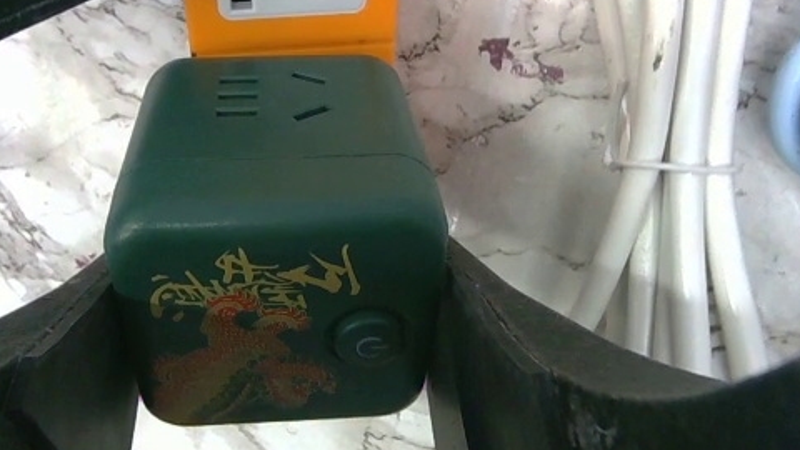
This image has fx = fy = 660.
Question: Which side of the image has the dark green cube plug at pixel (275,240) in it, left or right?
Answer: Left.

Question: From the viewpoint of someone looking back toward the camera, is the dark green cube plug at pixel (275,240) on their left or right?
Answer: Right.

